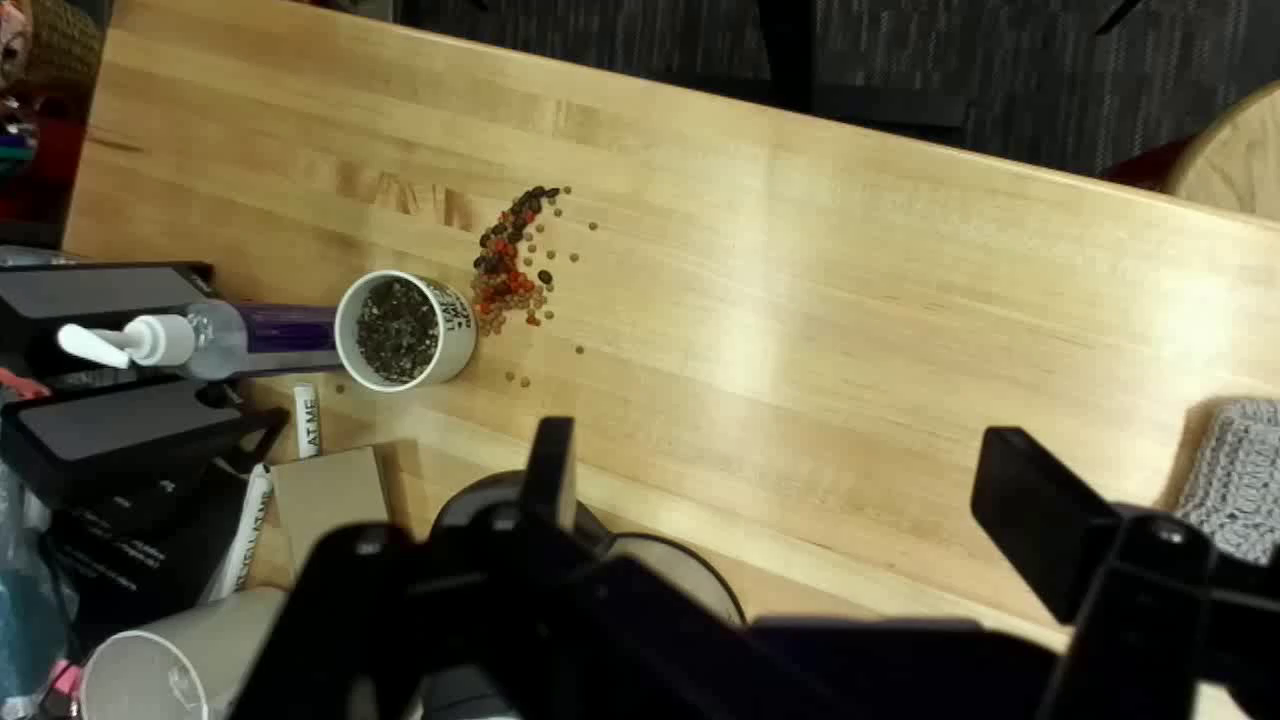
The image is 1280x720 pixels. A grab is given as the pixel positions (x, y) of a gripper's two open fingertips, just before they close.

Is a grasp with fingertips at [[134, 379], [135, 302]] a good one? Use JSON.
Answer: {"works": true}

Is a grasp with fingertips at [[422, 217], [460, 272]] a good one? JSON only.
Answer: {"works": false, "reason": "misses"}

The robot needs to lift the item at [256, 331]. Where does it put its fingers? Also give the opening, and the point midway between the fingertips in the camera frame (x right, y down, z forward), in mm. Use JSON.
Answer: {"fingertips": [[135, 406], [161, 283]], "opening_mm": 66, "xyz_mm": [-252, -8, 375]}

